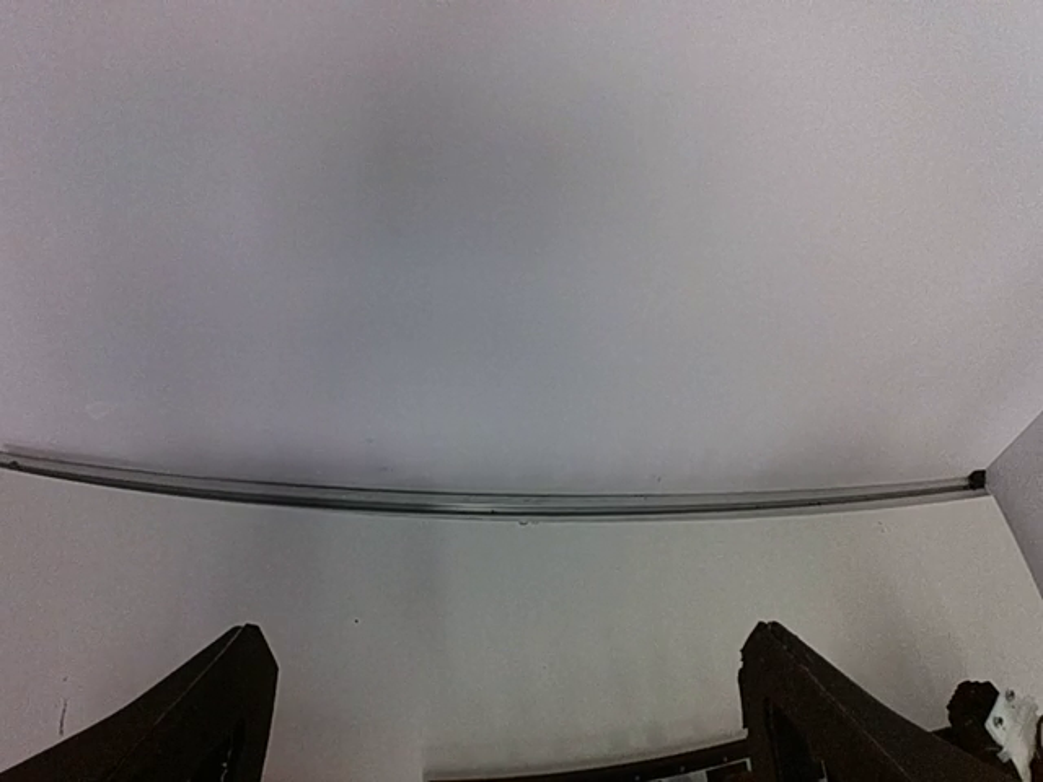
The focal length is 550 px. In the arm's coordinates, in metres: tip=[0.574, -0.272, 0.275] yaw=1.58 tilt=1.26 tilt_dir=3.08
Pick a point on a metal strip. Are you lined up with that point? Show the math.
Metal strip: at (258, 492)
Going straight down, the gripper lands at: (414, 780)
Offset right in the image ≈ -0.142 m
Offset up in the image ≈ 0.198 m
Image right, in the arm's axes = (cos(yaw), sin(yaw)) = (cos(1.58), sin(1.58)) = (-0.009, 1.000)
Image up, in the arm's axes = (-sin(yaw), cos(yaw)) = (-1.000, -0.009)
Move = offset right × image right + offset up × image up = -0.142 × (-0.009, 1.000) + 0.198 × (-1.000, -0.009) = (-0.197, -0.144) m
Target = tip + move = (0.574, -0.272) + (-0.197, -0.144) = (0.377, -0.416) m
Length of the move = √((-0.197)² + (-0.144)²) = 0.244 m
Lined up (within 0.02 m)? 0.244 ≥ 0.02, so no
